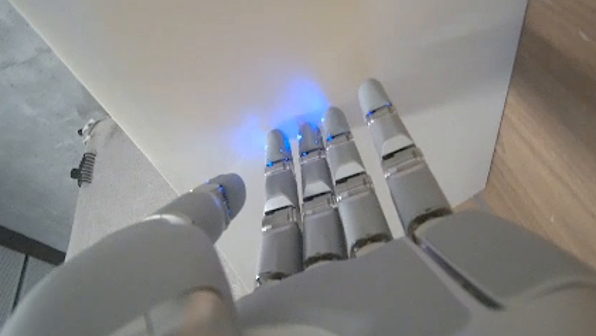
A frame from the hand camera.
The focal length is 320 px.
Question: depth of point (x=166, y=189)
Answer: 85.4 cm or so.

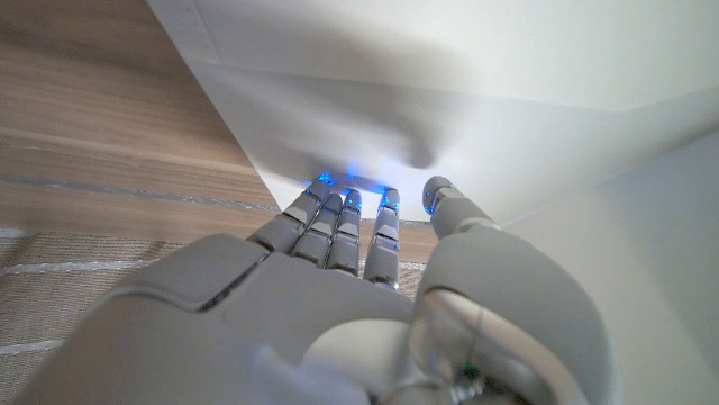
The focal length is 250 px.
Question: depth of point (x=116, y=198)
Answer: 18.0 cm or so.

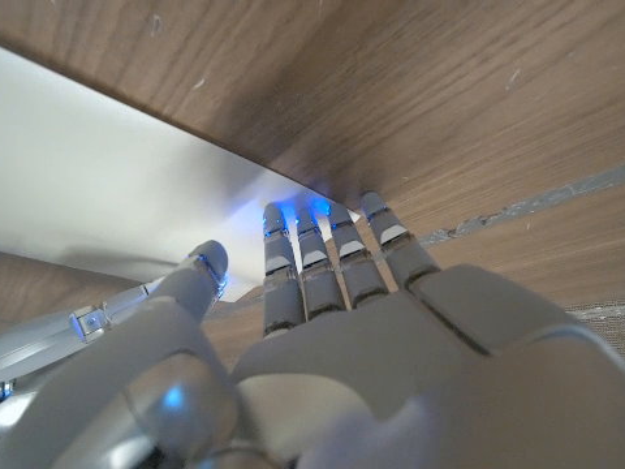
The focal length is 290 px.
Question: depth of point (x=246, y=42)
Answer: 11.5 cm or so.

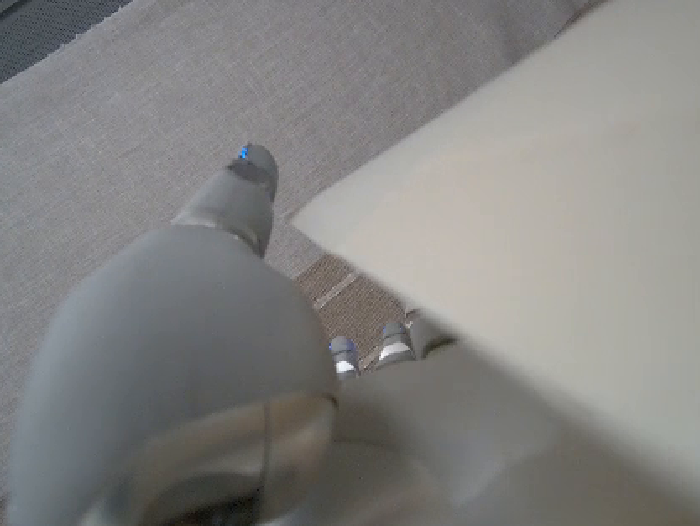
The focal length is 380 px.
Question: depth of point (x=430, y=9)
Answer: 68.4 cm or so.

